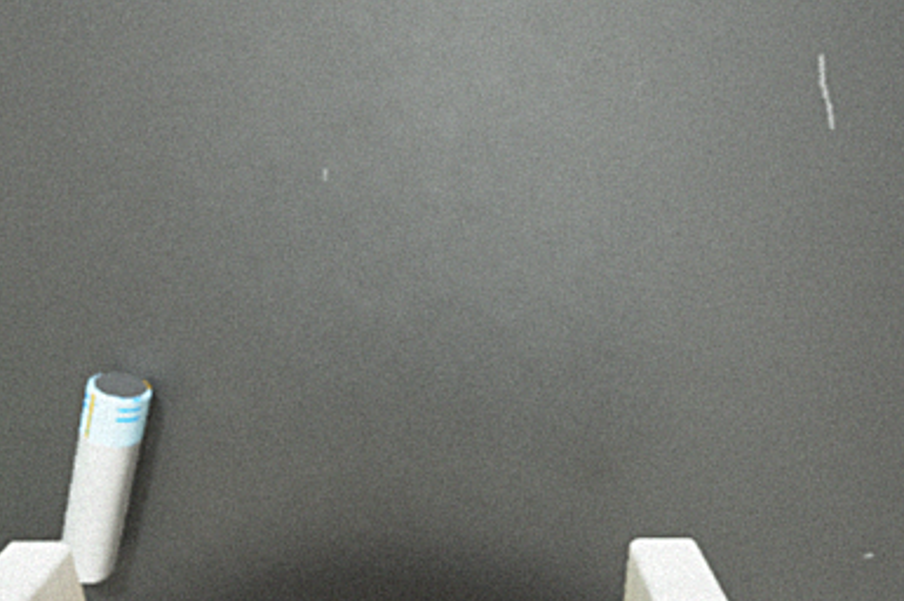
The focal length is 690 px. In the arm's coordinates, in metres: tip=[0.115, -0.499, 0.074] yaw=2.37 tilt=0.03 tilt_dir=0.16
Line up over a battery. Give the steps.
Battery: at (104, 470)
Where the gripper would land: (379, 459)
Error right in the picture ≈ -0.050 m
Error up in the picture ≈ 0.003 m
Picture right, in the arm's axes = (cos(yaw), sin(yaw)) = (cos(2.37), sin(2.37)) = (-0.717, 0.697)
Picture up, in the arm's axes = (-sin(yaw), cos(yaw)) = (-0.697, -0.717)
Move = error right × picture right + error up × picture up = -0.050 × (-0.717, 0.697) + 0.003 × (-0.697, -0.717) = (0.034, -0.037) m
Target = tip + move = (0.115, -0.499) + (0.034, -0.037) = (0.149, -0.536) m
Distance to move = √(0.034² + (-0.037)²) = 0.050 m
Lined up to begin with (within 0.02 m)? 0.050 ≥ 0.02, so no
